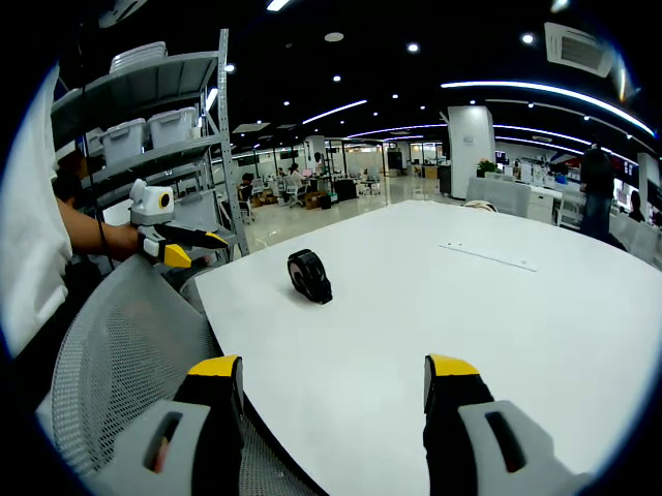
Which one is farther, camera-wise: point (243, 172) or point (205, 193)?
Point (243, 172)
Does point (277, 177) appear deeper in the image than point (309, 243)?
Yes
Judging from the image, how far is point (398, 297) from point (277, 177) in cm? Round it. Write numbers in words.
Five hundred seventy-three centimetres
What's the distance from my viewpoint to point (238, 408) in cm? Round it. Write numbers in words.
Ten centimetres
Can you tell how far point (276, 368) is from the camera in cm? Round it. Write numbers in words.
Twenty-seven centimetres
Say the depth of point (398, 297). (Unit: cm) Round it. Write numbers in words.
Forty centimetres
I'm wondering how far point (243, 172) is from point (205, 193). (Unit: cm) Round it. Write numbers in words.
Five hundred one centimetres
